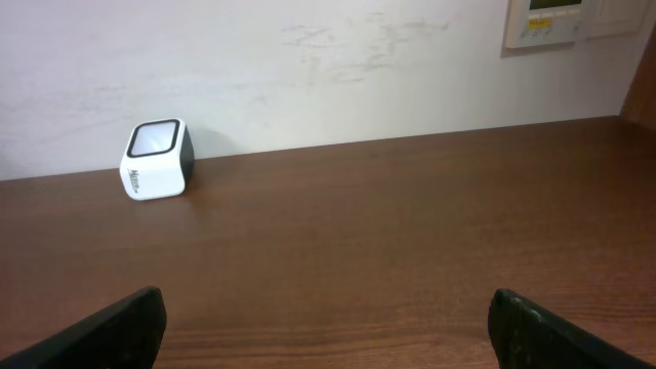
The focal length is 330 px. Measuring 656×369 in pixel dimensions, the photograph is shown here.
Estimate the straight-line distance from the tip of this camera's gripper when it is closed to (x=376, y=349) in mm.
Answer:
198

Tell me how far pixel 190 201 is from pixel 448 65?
477 mm

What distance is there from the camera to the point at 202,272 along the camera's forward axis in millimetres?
360

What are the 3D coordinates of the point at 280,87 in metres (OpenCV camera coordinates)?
(-0.078, -0.166, 0.577)

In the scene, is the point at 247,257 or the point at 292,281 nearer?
the point at 292,281

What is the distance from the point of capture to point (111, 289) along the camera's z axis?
0.351m

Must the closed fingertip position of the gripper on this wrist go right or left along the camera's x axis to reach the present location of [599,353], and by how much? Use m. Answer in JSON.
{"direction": "right", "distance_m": 0.050}

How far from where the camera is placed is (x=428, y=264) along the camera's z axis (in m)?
0.338

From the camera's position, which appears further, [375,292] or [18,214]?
[18,214]

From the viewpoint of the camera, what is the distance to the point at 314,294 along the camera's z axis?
318 millimetres

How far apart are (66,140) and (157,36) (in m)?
0.279

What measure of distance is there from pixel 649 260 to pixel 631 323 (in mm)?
93

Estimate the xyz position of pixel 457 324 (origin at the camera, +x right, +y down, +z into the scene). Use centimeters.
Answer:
(11.0, 11.8, 27.5)

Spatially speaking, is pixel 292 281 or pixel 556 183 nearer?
pixel 292 281

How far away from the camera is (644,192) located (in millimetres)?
409

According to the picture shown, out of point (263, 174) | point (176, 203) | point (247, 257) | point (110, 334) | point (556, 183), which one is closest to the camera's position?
point (110, 334)

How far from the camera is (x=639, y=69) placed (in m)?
0.576

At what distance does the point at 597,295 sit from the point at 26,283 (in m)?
0.580

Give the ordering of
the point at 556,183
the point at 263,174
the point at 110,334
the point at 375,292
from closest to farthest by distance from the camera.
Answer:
1. the point at 110,334
2. the point at 375,292
3. the point at 556,183
4. the point at 263,174

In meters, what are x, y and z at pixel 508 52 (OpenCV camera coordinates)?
(0.312, -0.221, 0.560)

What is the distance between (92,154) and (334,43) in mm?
499

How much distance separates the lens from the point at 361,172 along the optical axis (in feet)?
1.705

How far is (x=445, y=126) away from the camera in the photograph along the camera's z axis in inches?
24.45

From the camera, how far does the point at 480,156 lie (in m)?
0.530

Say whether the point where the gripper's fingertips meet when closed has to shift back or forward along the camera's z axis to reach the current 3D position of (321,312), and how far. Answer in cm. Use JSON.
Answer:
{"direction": "forward", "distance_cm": 20.5}

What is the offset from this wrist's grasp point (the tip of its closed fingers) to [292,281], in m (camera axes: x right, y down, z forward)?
(-0.032, 0.064, 0.241)

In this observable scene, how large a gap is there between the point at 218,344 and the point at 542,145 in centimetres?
56.0
